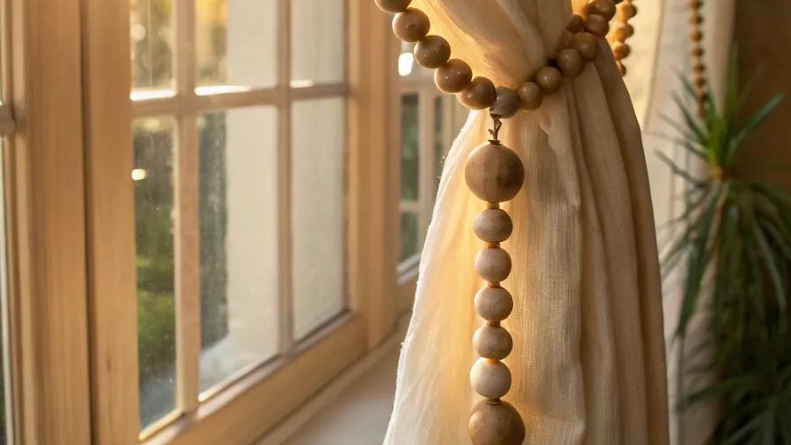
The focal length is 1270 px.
The longest side of the glass pane at (155, 266) is approximately 0.246 metres.
